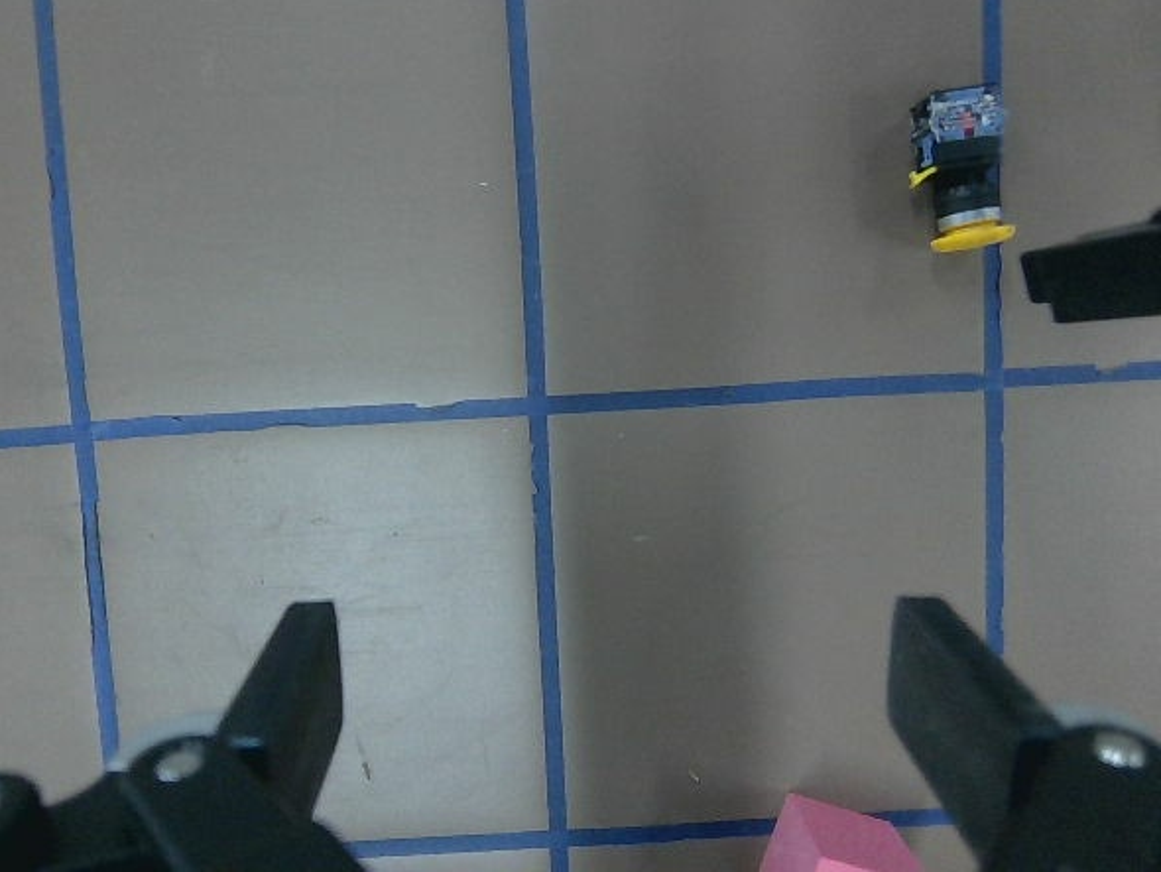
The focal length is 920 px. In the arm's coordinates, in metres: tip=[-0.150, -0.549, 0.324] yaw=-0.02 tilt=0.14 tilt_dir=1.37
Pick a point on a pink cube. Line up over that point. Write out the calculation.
Pink cube: at (821, 837)
Going straight down, the gripper lands at: (568, 430)
Gap right in the picture ≈ 0.123 m
Gap up in the picture ≈ -0.204 m
Picture right, in the arm's axes = (cos(yaw), sin(yaw)) = (cos(-0.02), sin(-0.02)) = (1.000, -0.020)
Picture up, in the arm's axes = (-sin(yaw), cos(yaw)) = (0.020, 1.000)
Move = gap right · picture right + gap up · picture up = 0.123 · (1.000, -0.020) + (-0.204) · (0.020, 1.000) = (0.119, -0.206) m
Target = tip + move = (-0.150, -0.549) + (0.119, -0.206) = (-0.031, -0.755) m
Distance to move = √(0.119² + (-0.206)²) = 0.238 m
Lined up before moving (within 0.02 m)? 0.238 ≥ 0.02, so no
